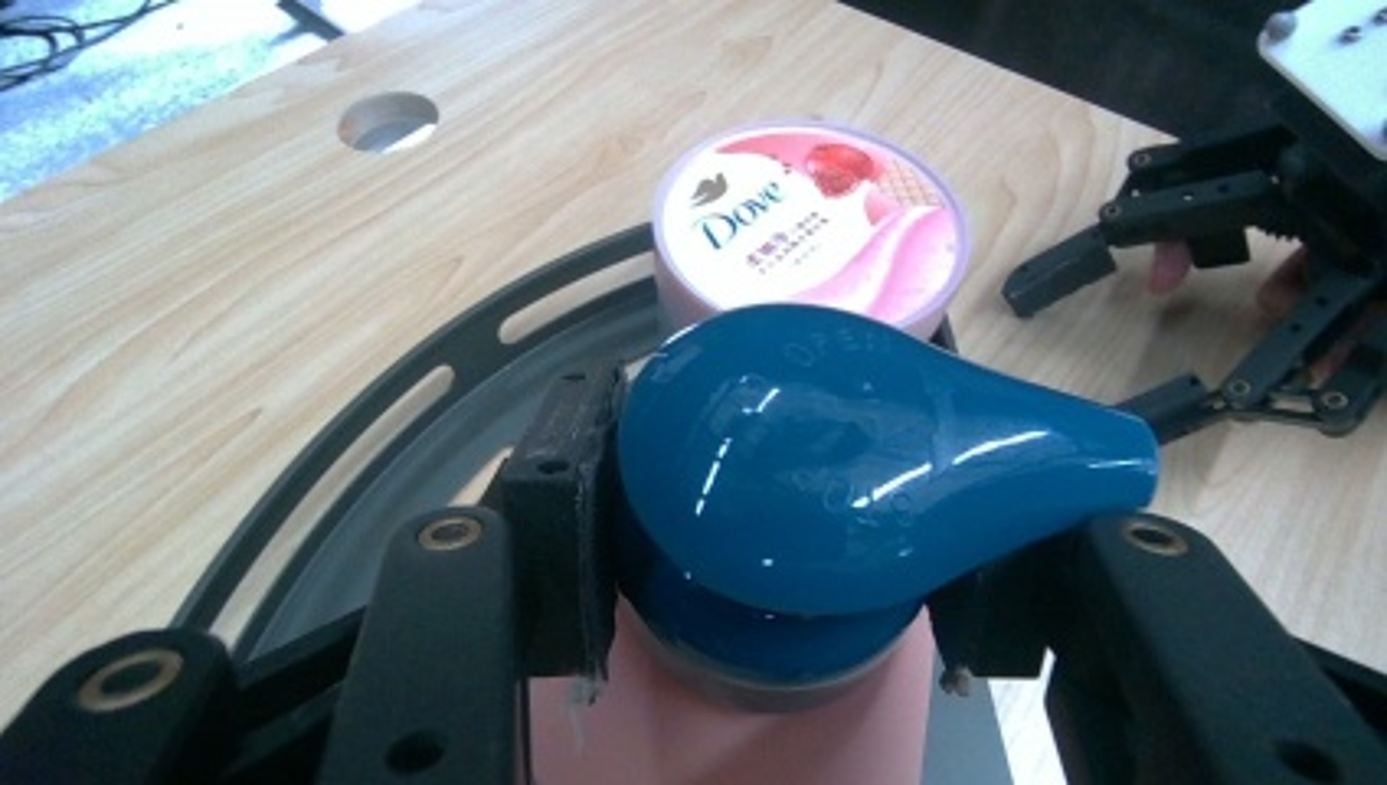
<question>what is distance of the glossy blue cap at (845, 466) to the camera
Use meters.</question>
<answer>The glossy blue cap at (845, 466) lies at roughly 0.074 m from the camera.</answer>
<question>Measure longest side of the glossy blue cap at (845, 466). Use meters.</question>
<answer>Tip to tip, the glossy blue cap at (845, 466) measures about 0.047 m.</answer>
